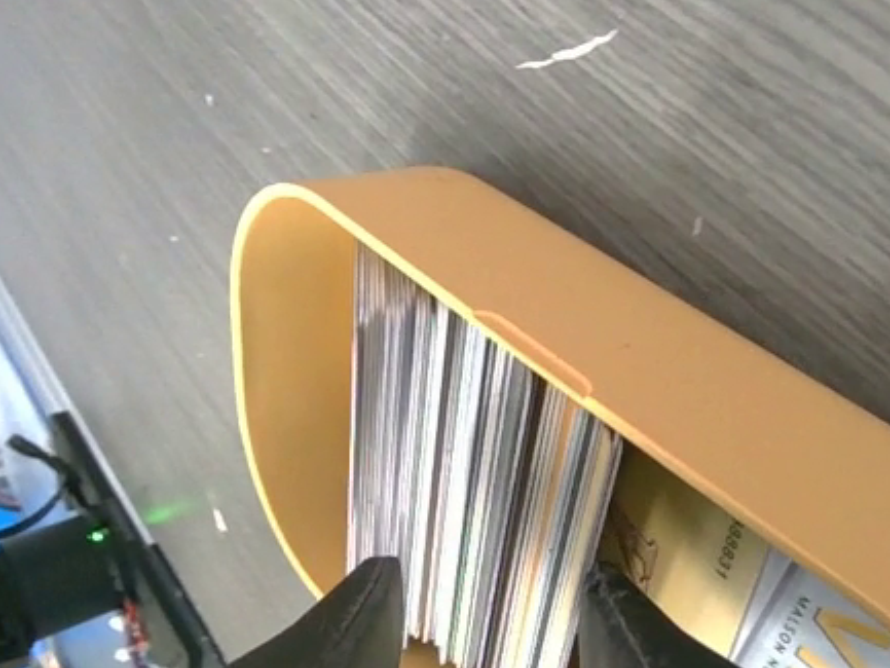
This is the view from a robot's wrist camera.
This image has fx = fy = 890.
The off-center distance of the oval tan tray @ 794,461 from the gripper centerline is 1.6 in to the right.
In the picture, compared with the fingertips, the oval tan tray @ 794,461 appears higher.
